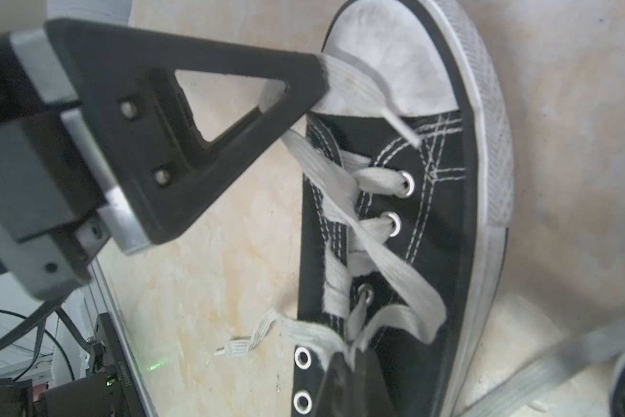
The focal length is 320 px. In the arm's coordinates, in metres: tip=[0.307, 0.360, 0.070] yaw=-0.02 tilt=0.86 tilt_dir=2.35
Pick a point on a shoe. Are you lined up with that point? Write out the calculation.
Shoe: at (402, 154)
Spot straight below the gripper: (397, 332)
Error right in the image ≈ 0.005 m
Error up in the image ≈ 0.057 m
Image right, in the arm's axes = (cos(yaw), sin(yaw)) = (cos(-0.02), sin(-0.02)) = (1.000, -0.020)
Image up, in the arm's axes = (-sin(yaw), cos(yaw)) = (0.020, 1.000)
Move = error right × image right + error up × image up = 0.005 × (1.000, -0.020) + 0.057 × (0.020, 1.000) = (0.006, 0.057) m
New position = tip + move = (0.307, 0.360) + (0.006, 0.057) = (0.313, 0.417) m
Length of the move = √(0.006² + 0.057²) = 0.057 m
Lined up (within 0.02 m)? 0.057 ≥ 0.02, so no
